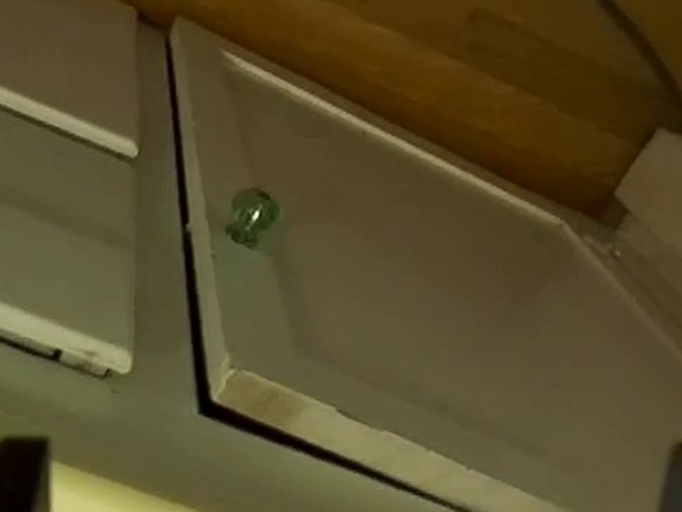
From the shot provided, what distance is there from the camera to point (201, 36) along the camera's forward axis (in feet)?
3.868

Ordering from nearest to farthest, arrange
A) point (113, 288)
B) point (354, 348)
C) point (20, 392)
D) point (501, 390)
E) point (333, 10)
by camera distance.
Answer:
1. point (20, 392)
2. point (113, 288)
3. point (354, 348)
4. point (501, 390)
5. point (333, 10)

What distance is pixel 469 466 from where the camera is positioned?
54.2cm

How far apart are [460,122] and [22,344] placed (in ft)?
3.025

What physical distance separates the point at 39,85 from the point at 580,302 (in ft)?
1.580

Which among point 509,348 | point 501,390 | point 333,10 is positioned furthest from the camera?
point 333,10

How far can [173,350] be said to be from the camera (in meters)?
0.535

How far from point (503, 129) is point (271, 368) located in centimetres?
86.4

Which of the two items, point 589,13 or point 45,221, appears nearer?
point 45,221

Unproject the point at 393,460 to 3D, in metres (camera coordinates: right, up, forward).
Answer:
(0.024, -0.095, 0.532)

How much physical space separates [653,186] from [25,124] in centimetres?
83.7

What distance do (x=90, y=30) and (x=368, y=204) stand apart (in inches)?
12.15

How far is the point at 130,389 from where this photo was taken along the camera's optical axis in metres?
0.473

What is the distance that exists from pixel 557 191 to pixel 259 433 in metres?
0.928

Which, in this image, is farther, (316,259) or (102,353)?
(316,259)

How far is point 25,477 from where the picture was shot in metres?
0.137

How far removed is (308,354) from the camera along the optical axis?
56.0 cm

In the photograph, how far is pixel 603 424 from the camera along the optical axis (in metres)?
0.702

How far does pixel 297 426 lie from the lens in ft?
1.695

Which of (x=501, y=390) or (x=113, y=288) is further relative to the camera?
(x=501, y=390)

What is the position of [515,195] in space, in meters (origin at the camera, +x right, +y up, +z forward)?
(0.176, 0.060, 1.244)

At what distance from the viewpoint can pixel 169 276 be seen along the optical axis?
61.7 centimetres

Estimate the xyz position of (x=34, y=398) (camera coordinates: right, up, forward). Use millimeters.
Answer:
(-117, -54, 421)
